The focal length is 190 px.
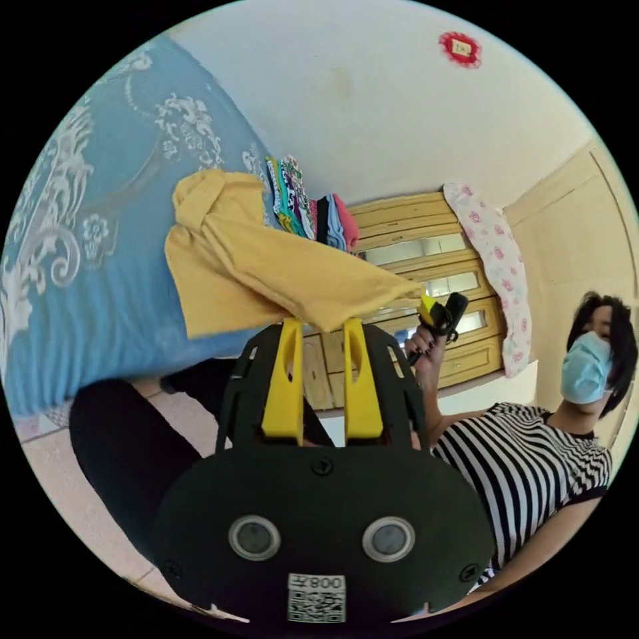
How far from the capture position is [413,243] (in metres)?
1.546

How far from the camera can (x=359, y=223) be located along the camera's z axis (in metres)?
1.602

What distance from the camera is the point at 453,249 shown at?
145.6cm

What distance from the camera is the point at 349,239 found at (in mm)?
1242

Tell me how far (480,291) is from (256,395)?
2083mm

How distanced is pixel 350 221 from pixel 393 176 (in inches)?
26.73

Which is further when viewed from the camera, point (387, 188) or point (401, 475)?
point (387, 188)

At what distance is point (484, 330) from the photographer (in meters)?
1.404

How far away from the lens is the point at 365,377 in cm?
8.2

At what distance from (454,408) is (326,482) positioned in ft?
6.538

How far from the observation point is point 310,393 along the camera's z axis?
1.856 metres

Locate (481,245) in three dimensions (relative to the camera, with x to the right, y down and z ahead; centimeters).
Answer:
(153.6, -77.8, 131.2)

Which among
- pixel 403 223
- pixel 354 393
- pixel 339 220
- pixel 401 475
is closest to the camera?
pixel 401 475

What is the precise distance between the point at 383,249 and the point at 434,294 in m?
0.645

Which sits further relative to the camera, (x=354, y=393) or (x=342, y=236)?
(x=342, y=236)

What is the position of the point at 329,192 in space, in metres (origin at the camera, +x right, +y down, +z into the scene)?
(0.061, -1.156, 1.385)

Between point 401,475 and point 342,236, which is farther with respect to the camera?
point 342,236

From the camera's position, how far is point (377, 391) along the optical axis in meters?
0.076

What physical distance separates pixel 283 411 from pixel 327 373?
1.791m

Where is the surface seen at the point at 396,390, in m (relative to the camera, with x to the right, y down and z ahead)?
(0.032, 0.028, 0.076)

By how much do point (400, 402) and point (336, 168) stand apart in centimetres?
158.0

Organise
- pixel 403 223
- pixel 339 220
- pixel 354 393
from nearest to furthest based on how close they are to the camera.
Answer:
pixel 354 393, pixel 339 220, pixel 403 223

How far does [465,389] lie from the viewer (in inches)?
55.43
